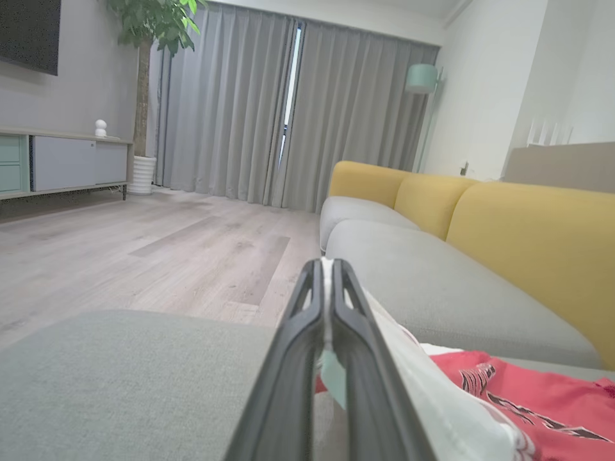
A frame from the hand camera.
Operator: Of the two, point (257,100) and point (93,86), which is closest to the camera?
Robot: point (93,86)
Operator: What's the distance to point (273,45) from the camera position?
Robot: 348 centimeters
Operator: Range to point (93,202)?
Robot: 253 centimeters
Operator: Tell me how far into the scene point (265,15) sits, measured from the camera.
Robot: 343 centimeters
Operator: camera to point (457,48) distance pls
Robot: 286 centimeters
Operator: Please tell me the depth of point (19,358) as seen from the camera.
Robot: 32 centimeters
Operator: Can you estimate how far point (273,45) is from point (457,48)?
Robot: 189 centimeters
